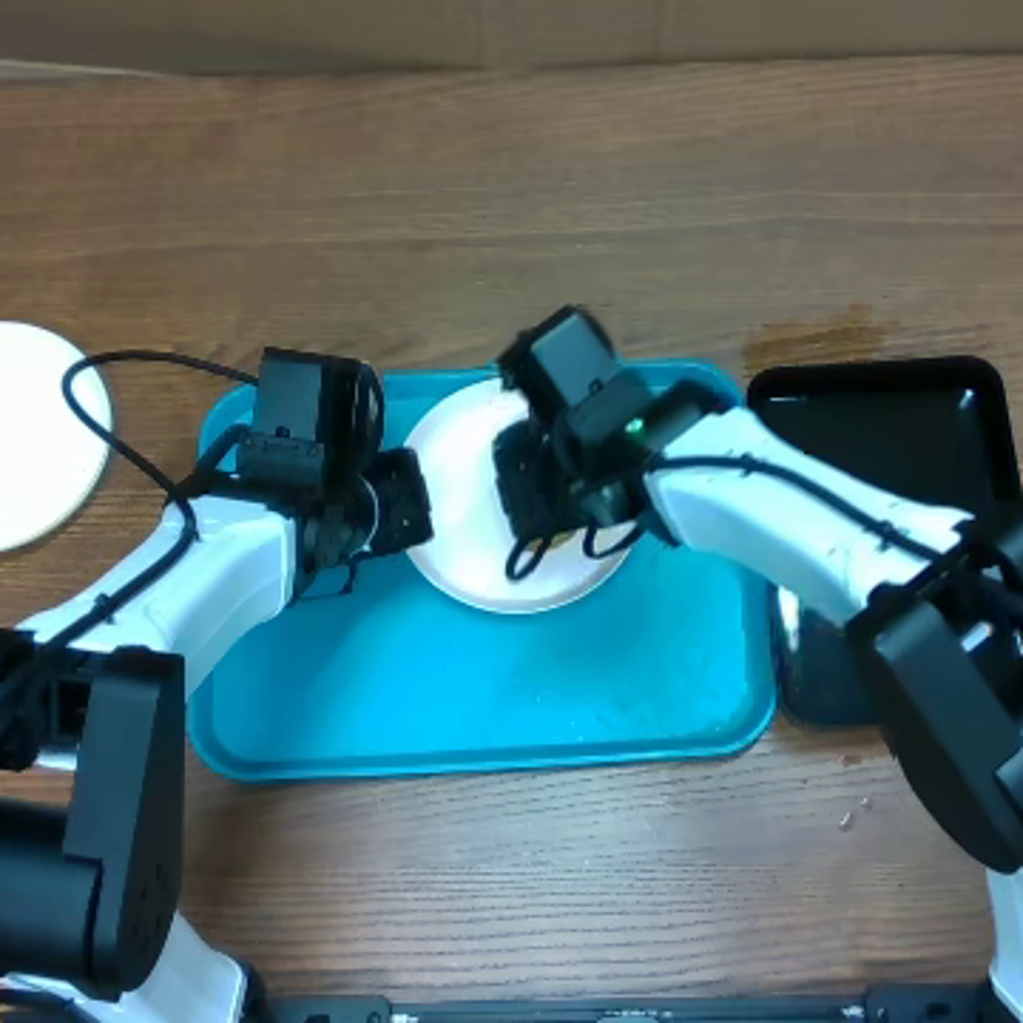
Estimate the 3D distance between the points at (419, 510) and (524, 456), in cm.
7.6
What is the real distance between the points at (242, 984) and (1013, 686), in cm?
42.6
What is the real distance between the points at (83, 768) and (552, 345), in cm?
36.4
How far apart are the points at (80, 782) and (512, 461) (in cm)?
42.6
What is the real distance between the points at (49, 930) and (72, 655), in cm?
9.9
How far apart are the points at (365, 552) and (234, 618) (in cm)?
24.9
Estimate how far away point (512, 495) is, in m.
0.84
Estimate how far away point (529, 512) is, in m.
0.84
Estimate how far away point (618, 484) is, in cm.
68.0
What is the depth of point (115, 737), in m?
0.46
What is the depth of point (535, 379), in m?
0.75
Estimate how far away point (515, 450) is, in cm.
84.0
